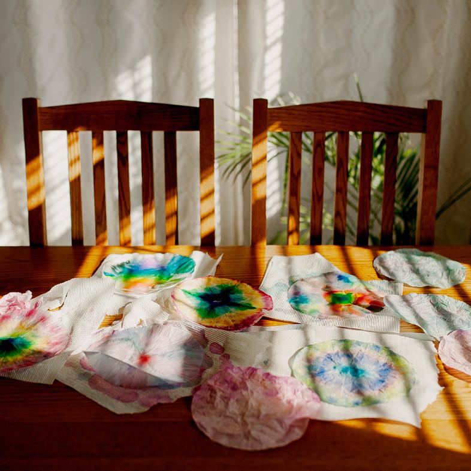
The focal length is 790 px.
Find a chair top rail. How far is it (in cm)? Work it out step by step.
Position in the image: (118, 117)
Edge pixels: (38, 117), (199, 117)
Span in pixels = 199 - 38 = 161 px
Real span ≈ 36.7 cm
Distance = focal length × real span / span in pixels = 790 × 36.7 / 161 = 180.1 cm
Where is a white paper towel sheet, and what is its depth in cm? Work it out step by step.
Position in the image: (298, 337)
Edge pixels: (207, 334), (440, 388)
Span in pixels = √((440 - 207)² + (388 - 334)²) = 239 px
Real span ≈ 38.8 cm
Distance = focal length × real span / span in pixels = 790 × 38.8 / 239 = 128.3 cm
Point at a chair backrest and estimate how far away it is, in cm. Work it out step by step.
Position in the image: (120, 123)
Edge pixels: (26, 159), (213, 166)
Span in pixels = √((213 - 26)² + (166 - 159)²) = 187 px
Real span ≈ 42.8 cm
Distance = focal length × real span / span in pixels = 790 × 42.8 / 187 = 180.8 cm
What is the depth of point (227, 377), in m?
1.22
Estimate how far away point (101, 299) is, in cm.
144.2
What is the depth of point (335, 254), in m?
1.70
